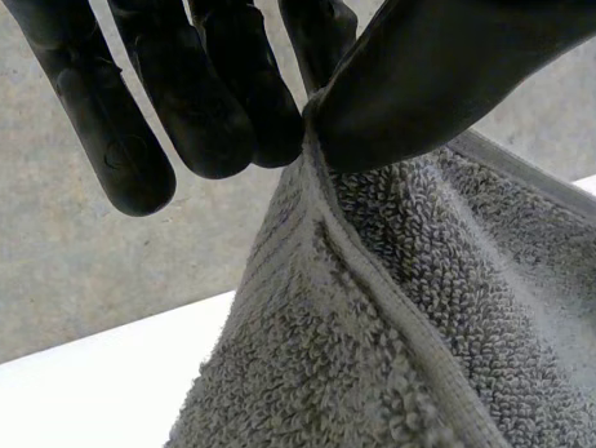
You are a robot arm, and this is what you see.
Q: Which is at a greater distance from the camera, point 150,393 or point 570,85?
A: point 570,85
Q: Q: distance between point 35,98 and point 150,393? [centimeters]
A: 37.6
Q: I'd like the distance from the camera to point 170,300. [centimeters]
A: 70.0
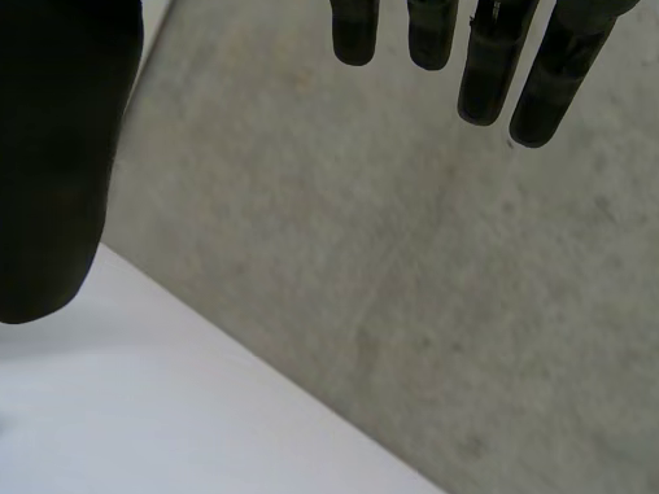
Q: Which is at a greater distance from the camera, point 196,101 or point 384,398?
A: point 196,101
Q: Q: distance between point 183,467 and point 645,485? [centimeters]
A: 48.9
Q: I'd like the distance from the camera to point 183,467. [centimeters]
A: 46.4
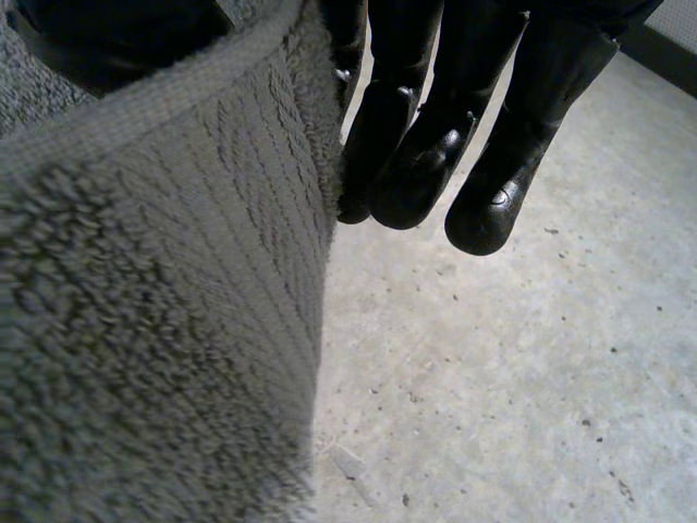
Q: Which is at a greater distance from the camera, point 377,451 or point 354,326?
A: point 354,326
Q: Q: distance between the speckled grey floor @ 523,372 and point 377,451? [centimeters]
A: 23.3
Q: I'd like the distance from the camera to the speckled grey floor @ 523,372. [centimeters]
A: 57.8
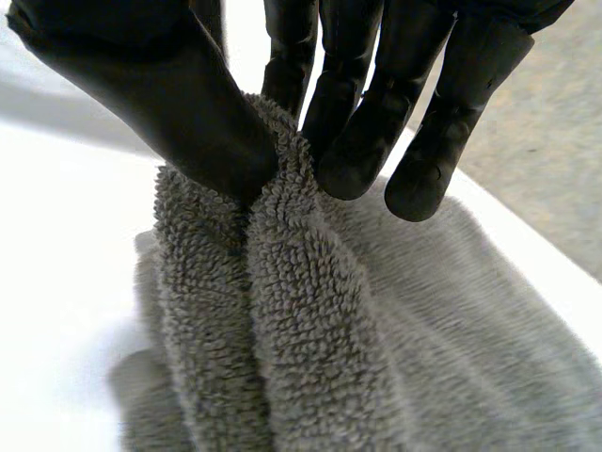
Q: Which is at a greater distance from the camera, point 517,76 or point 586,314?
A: point 517,76
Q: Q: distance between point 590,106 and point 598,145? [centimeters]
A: 6.3
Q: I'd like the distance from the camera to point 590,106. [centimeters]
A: 57.0
